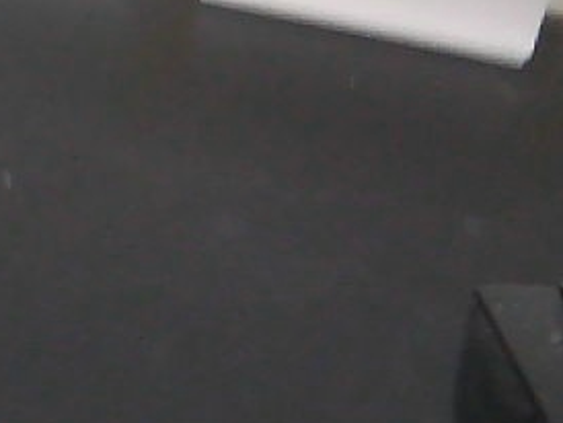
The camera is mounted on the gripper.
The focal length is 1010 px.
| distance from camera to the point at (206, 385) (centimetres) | 24.7 |
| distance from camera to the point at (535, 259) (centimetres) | 29.9 |
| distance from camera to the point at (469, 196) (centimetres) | 31.8 |
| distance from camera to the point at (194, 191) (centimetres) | 30.3 |
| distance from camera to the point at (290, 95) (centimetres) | 35.1 |
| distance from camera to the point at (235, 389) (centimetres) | 24.7 |
